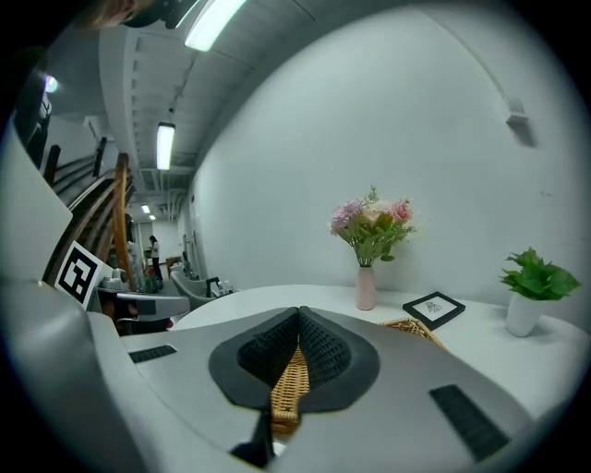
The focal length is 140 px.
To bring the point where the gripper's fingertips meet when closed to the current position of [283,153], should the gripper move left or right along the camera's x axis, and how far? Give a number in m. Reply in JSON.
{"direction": "left", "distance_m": 0.075}

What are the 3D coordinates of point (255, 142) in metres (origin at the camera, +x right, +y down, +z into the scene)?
(-0.302, -0.672, 0.854)

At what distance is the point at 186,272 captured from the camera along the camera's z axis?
10.188ft

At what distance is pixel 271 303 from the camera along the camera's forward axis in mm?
461

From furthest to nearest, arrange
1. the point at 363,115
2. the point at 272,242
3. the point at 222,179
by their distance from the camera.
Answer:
the point at 222,179 > the point at 272,242 > the point at 363,115

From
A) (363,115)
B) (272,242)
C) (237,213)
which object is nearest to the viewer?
(363,115)

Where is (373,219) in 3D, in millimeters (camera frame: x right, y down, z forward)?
(177, -44, 305)

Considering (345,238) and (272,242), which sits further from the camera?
(272,242)

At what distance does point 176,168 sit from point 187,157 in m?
0.315

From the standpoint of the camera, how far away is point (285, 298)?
487mm

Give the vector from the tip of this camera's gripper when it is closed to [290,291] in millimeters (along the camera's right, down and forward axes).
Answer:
(-24, 162, 436)

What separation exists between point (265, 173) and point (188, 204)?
3.316m

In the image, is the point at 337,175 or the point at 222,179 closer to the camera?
the point at 337,175

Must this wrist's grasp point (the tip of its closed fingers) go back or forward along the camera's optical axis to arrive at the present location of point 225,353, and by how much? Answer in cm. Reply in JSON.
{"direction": "back", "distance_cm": 6.3}

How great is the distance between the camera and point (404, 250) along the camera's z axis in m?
0.393

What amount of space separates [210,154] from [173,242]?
3.993 m

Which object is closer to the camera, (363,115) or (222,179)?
(363,115)

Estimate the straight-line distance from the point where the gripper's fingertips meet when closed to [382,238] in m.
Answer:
0.295

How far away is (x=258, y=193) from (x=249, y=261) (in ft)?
1.706

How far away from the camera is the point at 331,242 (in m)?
0.570

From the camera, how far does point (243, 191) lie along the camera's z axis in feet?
3.295

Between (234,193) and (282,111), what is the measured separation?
74.3 cm

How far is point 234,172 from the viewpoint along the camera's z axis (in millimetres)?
1088

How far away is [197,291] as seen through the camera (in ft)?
3.289

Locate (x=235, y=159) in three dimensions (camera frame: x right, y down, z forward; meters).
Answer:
(-0.552, -0.688, 1.071)

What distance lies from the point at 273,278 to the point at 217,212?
1102 millimetres

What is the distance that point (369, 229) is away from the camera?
0.313m
